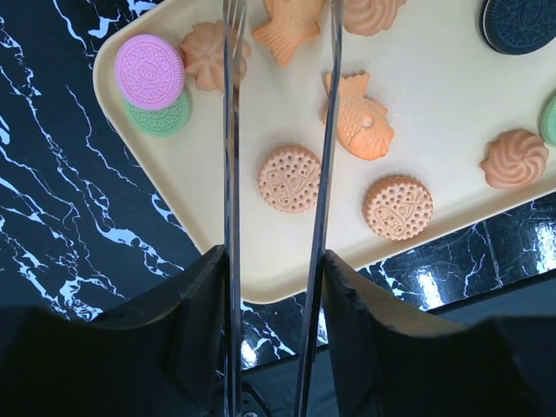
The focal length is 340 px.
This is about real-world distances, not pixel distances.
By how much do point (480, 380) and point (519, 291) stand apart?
0.305 meters

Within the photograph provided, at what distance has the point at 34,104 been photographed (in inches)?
9.32

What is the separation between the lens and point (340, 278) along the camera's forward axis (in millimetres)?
108

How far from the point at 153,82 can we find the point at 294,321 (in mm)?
225

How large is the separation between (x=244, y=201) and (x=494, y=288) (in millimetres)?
223

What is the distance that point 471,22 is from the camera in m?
0.203

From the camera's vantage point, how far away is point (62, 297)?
0.306m

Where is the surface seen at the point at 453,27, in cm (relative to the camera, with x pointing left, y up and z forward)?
(-10.6, 11.2, 20.4)

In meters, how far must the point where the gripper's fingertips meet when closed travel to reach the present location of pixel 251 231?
0.120

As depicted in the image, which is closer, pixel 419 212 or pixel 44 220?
pixel 419 212

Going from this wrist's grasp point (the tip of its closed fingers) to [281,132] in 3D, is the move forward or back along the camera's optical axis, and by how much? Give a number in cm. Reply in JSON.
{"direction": "forward", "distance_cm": 8.6}

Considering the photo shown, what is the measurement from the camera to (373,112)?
0.215 meters

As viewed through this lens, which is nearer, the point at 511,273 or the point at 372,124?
the point at 372,124

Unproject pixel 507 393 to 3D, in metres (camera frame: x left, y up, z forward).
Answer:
(-0.024, -0.019, 0.035)

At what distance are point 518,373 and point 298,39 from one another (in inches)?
8.20

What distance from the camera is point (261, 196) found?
255 mm

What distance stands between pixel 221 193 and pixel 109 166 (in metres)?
0.087

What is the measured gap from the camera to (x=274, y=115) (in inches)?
9.08

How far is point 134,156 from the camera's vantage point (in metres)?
0.234

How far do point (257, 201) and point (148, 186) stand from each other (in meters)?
0.085

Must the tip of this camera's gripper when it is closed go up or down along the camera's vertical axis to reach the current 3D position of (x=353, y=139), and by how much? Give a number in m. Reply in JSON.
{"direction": "up", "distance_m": 0.066}

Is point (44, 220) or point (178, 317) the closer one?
point (178, 317)

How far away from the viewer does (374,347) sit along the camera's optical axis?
69mm

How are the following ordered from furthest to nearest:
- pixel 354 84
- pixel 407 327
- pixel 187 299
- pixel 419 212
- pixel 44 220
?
pixel 44 220 → pixel 419 212 → pixel 354 84 → pixel 187 299 → pixel 407 327

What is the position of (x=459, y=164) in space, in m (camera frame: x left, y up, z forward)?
(-0.128, 0.033, 0.239)

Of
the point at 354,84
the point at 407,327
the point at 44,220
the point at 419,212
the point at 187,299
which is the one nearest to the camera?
the point at 407,327

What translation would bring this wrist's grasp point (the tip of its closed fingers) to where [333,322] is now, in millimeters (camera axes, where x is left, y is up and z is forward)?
(-21, -20, -31)
